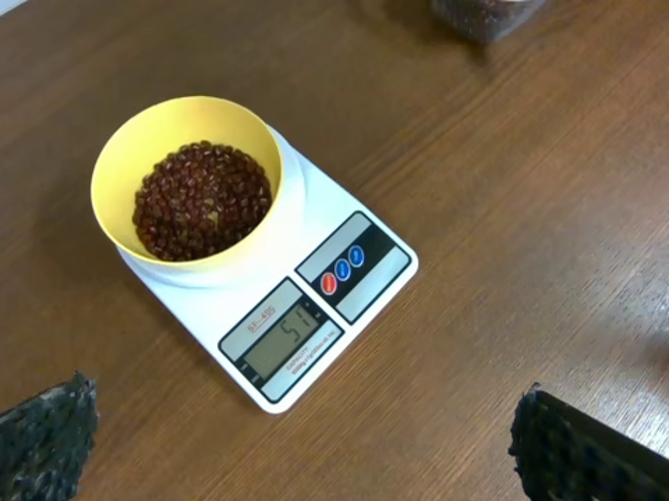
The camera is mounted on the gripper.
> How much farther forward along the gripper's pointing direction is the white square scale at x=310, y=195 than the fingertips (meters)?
about 0.254 m
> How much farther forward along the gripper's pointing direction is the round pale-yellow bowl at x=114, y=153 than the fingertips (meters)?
about 0.222 m
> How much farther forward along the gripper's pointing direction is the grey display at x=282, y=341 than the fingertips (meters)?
about 0.176 m
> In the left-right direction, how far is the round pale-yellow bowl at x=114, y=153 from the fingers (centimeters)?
12.8 cm left
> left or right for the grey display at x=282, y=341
left
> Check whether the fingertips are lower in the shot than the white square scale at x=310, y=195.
yes
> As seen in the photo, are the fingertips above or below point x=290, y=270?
below
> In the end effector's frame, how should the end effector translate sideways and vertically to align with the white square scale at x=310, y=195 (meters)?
0.001 m left and 0.040 m down
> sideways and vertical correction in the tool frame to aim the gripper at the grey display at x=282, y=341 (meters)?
0.019 m left and 0.116 m down
